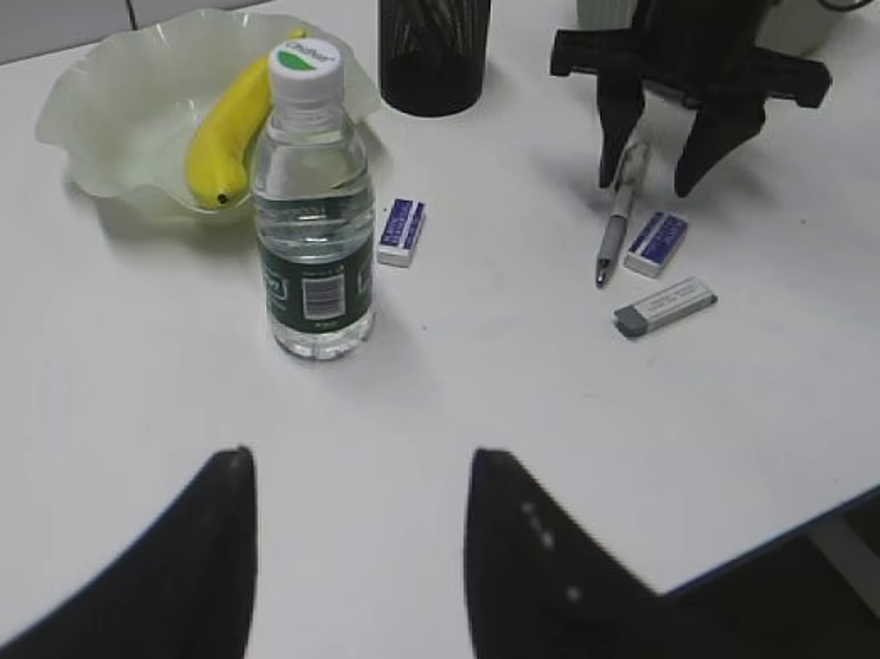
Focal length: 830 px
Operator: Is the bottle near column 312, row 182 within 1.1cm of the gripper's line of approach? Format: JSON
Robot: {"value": false}
